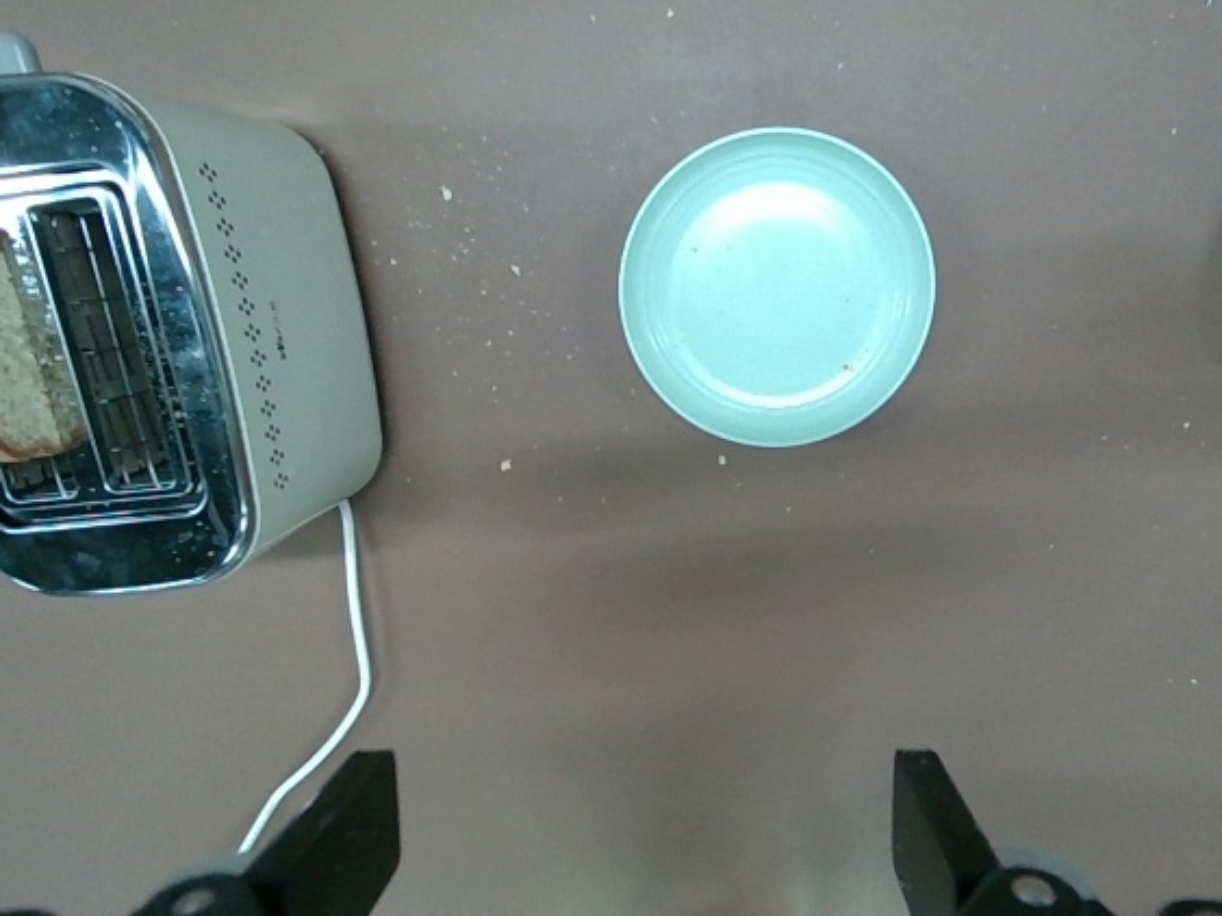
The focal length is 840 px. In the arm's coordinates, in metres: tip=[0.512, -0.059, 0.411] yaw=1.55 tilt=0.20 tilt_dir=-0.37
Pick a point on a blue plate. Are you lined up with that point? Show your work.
Blue plate: pixel (778, 268)
Going straight down, the gripper lands at: (727, 376)
Gap right in the image ≈ 0.033 m
Gap up in the image ≈ 0.071 m
Image right, in the arm's axes = (cos(yaw), sin(yaw)) = (cos(1.55), sin(1.55)) = (0.021, 1.000)
Image up, in the arm's axes = (-sin(yaw), cos(yaw)) = (-1.000, 0.021)
Move = gap right × image right + gap up × image up = 0.033 × (0.021, 1.000) + 0.071 × (-1.000, 0.021) = (-0.070, 0.034) m
Goal = tip + move = (0.512, -0.059) + (-0.070, 0.034) = (0.442, -0.025) m
Length of the move = √((-0.070)² + 0.034²) = 0.078 m
Lined up (within 0.02 m)? 0.078 ≥ 0.02, so no
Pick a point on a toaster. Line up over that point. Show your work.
Toaster: pixel (176, 239)
Going straight down, the gripper lands at: (727, 376)
Gap right in the image ≈ -0.246 m
Gap up in the image ≈ 0.098 m
Image right, in the arm's axes = (cos(yaw), sin(yaw)) = (cos(1.55), sin(1.55)) = (0.021, 1.000)
Image up, in the arm's axes = (-sin(yaw), cos(yaw)) = (-1.000, 0.021)
Move = gap right × image right + gap up × image up = -0.246 × (0.021, 1.000) + 0.098 × (-1.000, 0.021) = (-0.103, -0.244) m
Goal = tip + move = (0.512, -0.059) + (-0.103, -0.244) = (0.409, -0.303) m
Length of the move = √((-0.103)² + (-0.244)²) = 0.265 m
Lined up already (within 0.02 m)? 0.265 ≥ 0.02, so no
